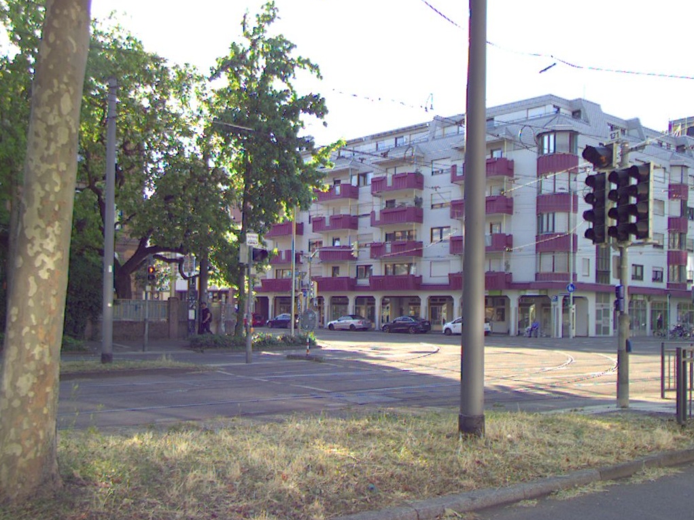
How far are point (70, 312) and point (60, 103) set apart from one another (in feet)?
80.4

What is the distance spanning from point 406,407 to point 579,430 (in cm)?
269

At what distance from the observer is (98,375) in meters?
13.4

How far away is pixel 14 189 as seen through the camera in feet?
13.3

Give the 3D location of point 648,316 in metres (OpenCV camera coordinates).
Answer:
(25.43, 4.75, 59.51)

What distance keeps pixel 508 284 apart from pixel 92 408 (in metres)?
46.1

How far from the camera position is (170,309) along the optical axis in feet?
97.8

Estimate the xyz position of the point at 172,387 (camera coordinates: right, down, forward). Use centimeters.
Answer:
(-326, 229, 1217)

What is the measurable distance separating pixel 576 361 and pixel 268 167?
1382 cm

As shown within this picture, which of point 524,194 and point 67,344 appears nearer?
point 67,344

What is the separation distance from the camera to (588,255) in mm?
53472

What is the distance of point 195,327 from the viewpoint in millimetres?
31614

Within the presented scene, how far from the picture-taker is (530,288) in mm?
51239

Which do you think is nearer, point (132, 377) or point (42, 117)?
point (42, 117)

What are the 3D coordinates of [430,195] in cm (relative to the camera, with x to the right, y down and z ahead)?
(694, -519, 5787)

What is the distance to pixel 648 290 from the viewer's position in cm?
5962

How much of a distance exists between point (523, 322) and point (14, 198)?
163 ft

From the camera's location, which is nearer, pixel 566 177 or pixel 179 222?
pixel 179 222

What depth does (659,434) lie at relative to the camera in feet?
24.0

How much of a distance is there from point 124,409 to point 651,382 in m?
11.5

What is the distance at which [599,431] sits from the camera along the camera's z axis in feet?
23.5

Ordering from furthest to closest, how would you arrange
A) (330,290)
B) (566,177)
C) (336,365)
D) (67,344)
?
(330,290) > (566,177) > (67,344) > (336,365)

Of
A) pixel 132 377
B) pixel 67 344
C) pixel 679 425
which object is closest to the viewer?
pixel 679 425
